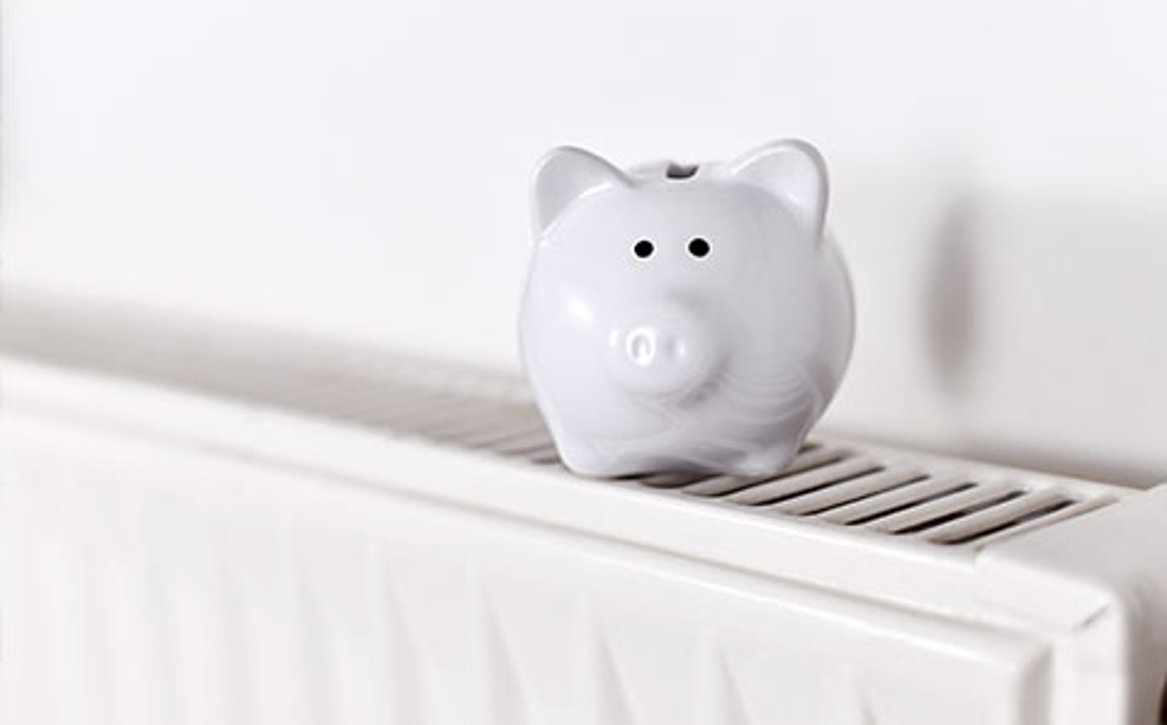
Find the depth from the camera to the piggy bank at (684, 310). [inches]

27.4 in

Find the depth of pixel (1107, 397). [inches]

29.4 in

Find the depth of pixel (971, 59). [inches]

29.6 in

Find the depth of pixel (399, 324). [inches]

35.9 in

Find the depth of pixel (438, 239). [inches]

35.2 in

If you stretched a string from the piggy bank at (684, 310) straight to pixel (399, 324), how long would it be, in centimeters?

23.3 cm

